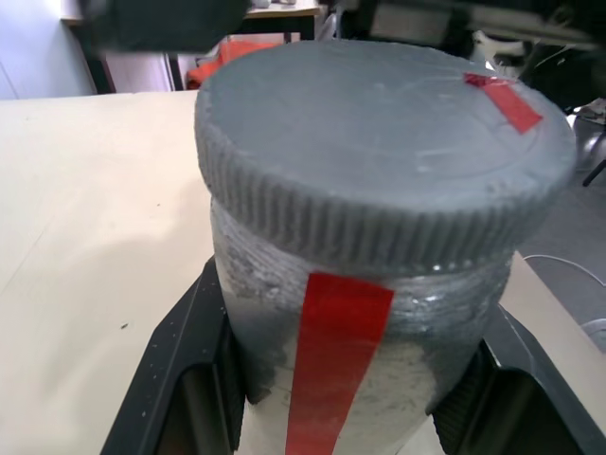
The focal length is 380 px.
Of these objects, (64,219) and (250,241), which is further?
(64,219)

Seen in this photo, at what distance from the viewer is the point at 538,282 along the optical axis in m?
0.264

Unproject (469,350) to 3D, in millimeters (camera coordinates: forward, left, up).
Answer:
(60, -27, -20)

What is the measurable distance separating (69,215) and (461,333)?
362mm

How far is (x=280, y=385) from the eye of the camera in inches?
2.39

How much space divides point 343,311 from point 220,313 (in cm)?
2.4

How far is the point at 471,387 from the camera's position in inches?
2.47

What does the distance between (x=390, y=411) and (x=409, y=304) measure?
0.021 meters

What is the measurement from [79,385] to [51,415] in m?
0.018

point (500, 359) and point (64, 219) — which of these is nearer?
point (500, 359)

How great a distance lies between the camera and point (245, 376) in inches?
2.70

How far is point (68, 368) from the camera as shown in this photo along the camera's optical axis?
8.43 inches

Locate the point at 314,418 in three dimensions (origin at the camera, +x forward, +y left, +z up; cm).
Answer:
(6.2, -0.2, -3.2)

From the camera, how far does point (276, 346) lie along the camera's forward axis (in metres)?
0.057

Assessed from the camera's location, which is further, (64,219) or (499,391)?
(64,219)

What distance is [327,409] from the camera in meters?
0.060

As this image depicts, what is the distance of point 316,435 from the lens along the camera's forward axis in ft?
0.215

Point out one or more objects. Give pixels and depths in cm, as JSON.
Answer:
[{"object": "jar", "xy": [379, 380], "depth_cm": 5.7}]
